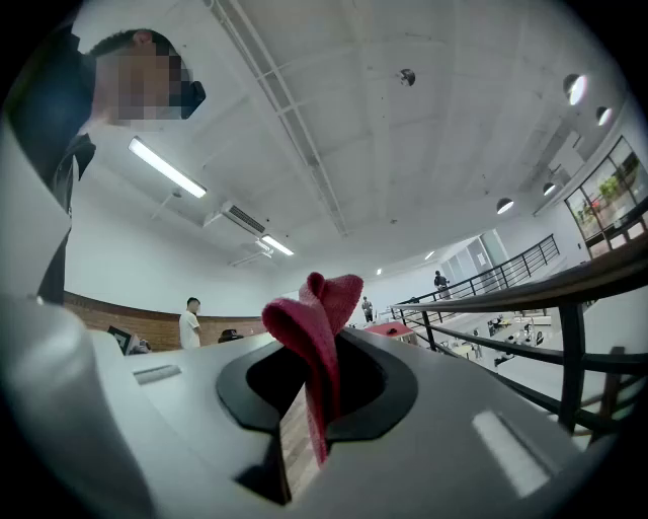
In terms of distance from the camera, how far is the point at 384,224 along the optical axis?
4.294 meters

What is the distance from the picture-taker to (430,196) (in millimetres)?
3610

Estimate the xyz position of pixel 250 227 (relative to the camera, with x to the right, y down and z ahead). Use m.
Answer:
(-1.341, -0.445, 2.614)

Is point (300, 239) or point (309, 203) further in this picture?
point (300, 239)

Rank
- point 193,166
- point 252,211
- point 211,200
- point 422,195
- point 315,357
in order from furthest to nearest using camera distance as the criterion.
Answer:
point 422,195
point 252,211
point 211,200
point 193,166
point 315,357

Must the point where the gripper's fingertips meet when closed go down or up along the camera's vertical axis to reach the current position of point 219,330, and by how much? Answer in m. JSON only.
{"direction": "down", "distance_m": 1.668}

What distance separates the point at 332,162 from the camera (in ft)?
8.278

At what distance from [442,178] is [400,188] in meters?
1.236

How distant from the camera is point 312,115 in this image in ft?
5.705

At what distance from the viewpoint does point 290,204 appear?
122.46 inches

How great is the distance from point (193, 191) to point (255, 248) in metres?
2.473

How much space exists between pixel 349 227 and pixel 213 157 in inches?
142.58

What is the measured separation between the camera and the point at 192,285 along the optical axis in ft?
8.461

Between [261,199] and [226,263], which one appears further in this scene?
[226,263]

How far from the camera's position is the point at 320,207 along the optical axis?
324.9cm

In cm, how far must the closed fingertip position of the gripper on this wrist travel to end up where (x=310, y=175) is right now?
275.4

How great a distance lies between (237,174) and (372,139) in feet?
7.797

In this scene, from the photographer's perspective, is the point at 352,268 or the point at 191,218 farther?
the point at 352,268

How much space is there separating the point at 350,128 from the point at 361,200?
1720mm

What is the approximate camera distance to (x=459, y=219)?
356.7 cm

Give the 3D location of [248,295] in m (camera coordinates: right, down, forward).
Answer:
(-2.101, 1.216, 3.915)

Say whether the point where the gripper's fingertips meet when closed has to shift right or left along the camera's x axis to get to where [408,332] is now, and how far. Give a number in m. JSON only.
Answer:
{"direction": "right", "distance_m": 0.881}

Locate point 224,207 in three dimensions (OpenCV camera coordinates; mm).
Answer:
(-1626, -727, 2182)

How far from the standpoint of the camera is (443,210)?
3.700 m

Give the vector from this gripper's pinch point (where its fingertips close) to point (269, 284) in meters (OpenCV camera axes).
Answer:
(-1.811, 1.037, 4.795)

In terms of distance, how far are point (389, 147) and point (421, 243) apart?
2.831 metres

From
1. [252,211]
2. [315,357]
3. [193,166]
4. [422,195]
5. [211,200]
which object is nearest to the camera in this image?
[315,357]
